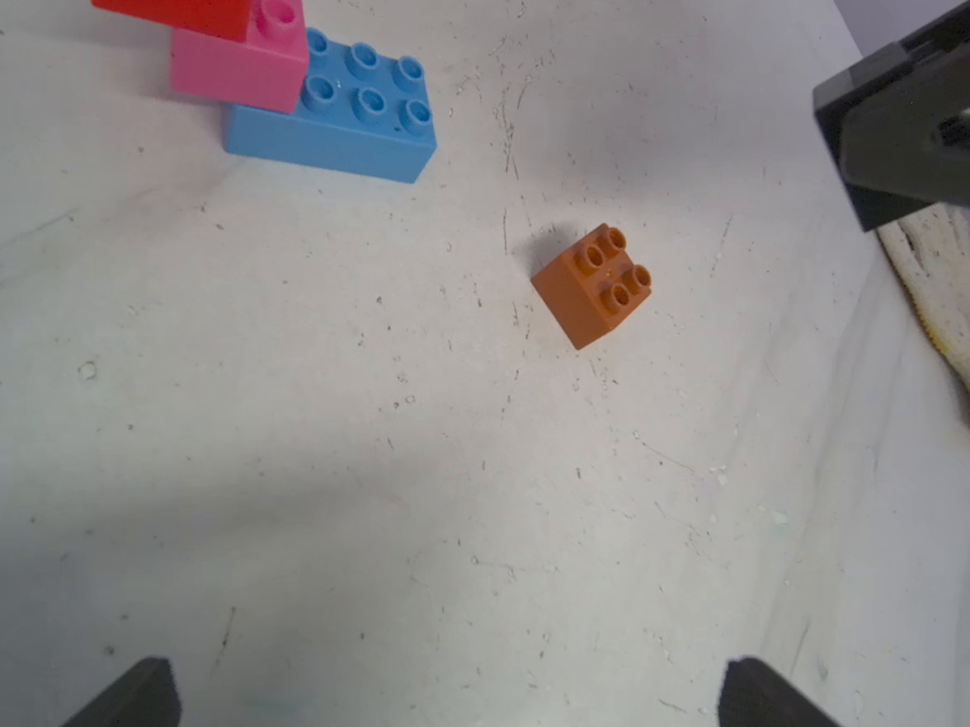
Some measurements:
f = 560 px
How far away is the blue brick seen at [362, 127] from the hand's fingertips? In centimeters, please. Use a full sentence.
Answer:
Distance from the claw tips to the blue brick seen at [362, 127] is estimated at 14.6 cm.
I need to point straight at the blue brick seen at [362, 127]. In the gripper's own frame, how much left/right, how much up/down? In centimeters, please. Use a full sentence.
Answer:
The in-plane displacement from the gripper axis to the blue brick seen at [362, 127] amounts to 2.8 cm to the left and 7.5 cm up.
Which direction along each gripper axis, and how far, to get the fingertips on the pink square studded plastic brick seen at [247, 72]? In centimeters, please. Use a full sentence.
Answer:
In the gripper's frame, the offset from the fingertips to the pink square studded plastic brick seen at [247, 72] is 5.3 cm to the left, 8.9 cm up and 9.7 cm forward.
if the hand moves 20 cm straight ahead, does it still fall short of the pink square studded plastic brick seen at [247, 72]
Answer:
No.
